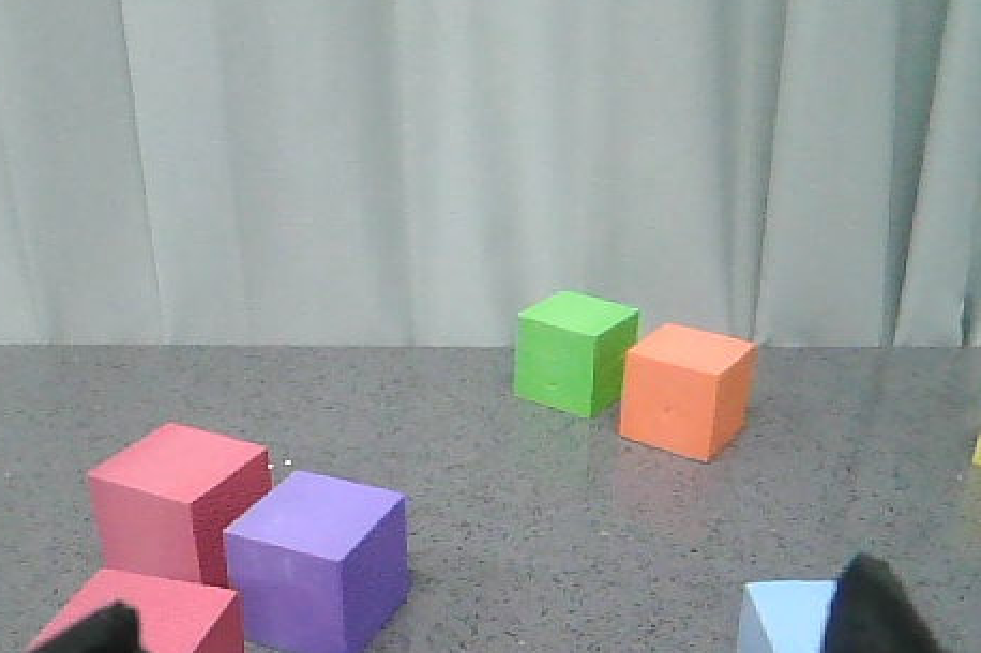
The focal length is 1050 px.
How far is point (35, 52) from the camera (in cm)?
69.9
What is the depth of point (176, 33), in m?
0.696
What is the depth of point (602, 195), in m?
0.753
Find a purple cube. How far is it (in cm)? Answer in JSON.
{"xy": [320, 547], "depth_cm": 45.6}
